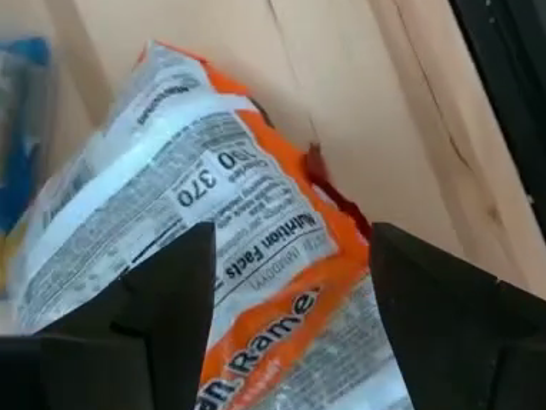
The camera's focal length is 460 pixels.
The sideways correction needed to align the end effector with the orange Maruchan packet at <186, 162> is 0.029 meters left.
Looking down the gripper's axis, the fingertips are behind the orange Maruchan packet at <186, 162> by 0.032 meters.
